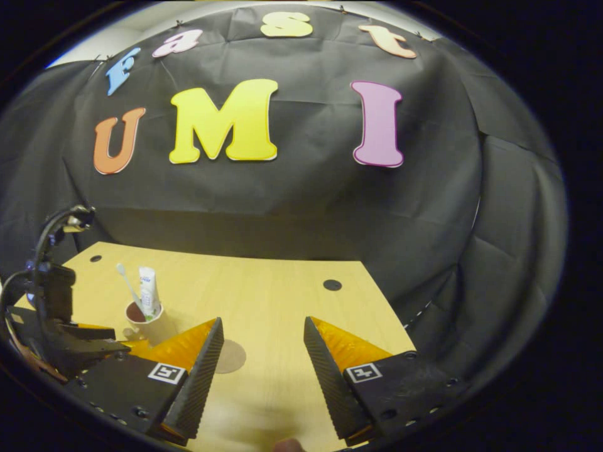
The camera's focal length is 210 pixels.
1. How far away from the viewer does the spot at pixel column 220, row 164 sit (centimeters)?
about 54.1 centimeters
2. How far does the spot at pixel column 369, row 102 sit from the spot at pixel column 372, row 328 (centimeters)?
about 66.1 centimeters
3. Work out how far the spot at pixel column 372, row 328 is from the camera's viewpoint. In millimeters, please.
about 371 millimeters
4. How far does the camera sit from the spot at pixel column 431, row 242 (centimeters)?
about 65.4 centimeters
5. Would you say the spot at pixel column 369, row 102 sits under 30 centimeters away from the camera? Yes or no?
no
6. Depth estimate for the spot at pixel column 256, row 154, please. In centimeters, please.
about 53.7 centimeters
